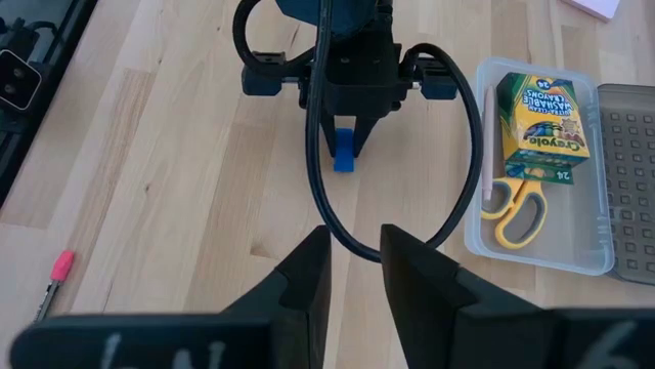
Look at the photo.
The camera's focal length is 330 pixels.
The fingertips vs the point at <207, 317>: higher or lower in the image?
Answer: Higher.
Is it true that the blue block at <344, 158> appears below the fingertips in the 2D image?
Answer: No.
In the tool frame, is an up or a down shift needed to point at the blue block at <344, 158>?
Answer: Down.
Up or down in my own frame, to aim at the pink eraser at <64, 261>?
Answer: Down.
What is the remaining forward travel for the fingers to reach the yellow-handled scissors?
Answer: About 22.3 cm.
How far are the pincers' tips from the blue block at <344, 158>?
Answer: About 23.8 cm.
